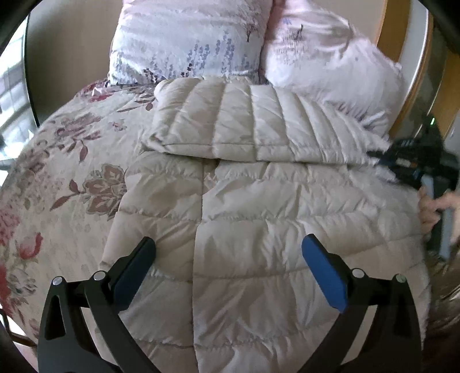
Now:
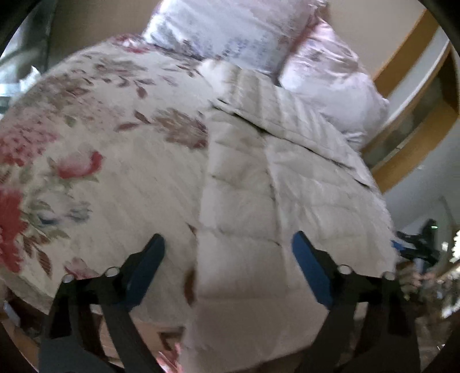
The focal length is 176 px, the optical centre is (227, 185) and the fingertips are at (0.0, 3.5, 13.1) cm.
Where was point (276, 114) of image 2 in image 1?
[242, 127]
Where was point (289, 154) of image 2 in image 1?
[249, 189]
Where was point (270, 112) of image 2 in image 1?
[230, 129]
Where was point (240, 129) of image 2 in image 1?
[162, 176]
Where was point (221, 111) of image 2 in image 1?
[152, 153]
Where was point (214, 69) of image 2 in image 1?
[160, 93]
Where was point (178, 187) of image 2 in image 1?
[89, 266]
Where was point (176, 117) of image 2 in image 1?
[107, 175]
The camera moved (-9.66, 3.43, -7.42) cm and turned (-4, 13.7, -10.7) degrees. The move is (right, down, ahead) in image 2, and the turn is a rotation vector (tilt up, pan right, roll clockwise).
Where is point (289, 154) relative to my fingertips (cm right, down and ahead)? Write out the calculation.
Match in image 1: (249, 189)
Lens distortion: small
Without the rotation = (249, 189) rotated by (4, -13.7, 10.7) degrees = (207, 177)
Parallax in x = 207 - 289 = -82 px
Pixels from centre = 207 - 227 = -20 px
Depth = (focal length * move right - pixels from centre * move ahead) / parallax = (176 * (-9.66) - (-20) * (-7.42)) / (-82) = (-1700.16 - 148.4) / (-82) = -1848.56 / (-82) = 22.5 cm
Right of the camera ≈ 8.4 cm
Down from the camera ≈ -4.3 cm
Offset = (right, down, depth) - fingertips = (8.4, -4.3, 22.5) - (0.0, 3.5, 13.1) = (8.4, -7.8, 9.4) cm
Between the fingers? no
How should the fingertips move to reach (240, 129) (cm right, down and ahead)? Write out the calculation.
Match in image 1: (162, 176)
Lens distortion: small
Without the rotation = (162, 176) rotated by (4, -13.7, 10.7) degrees = (112, 144)
Parallax in x = 112 - 240 = -128 px
Pixels from centre = 112 - 227 = -115 px
Depth = (focal length * move right - pixels from centre * move ahead) / parallax = (176 * (-9.66) - (-115) * (-7.42)) / (-128) = (-1700.16 - 853.3) / (-128) = -2553.46 / (-128) = 19.9 cm
Right of the camera ≈ 1.5 cm
Down from the camera ≈ -6.6 cm
Offset = (right, down, depth) - fingertips = (1.5, -6.6, 19.9) - (0.0, 3.5, 13.1) = (1.5, -10.1, 6.8) cm
Between the fingers? no
